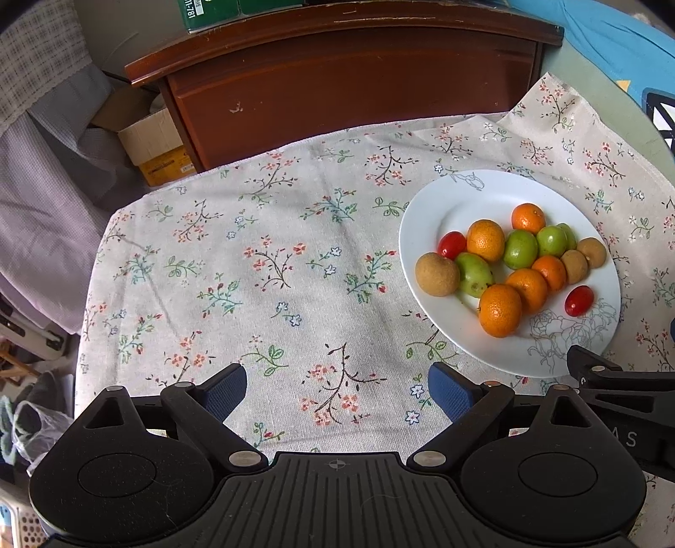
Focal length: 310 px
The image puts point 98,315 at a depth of 23.8 cm.
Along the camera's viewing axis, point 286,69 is 25.4 cm out.
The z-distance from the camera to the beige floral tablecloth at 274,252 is 25.8 cm.
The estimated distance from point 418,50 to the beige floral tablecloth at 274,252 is 26.1 cm.
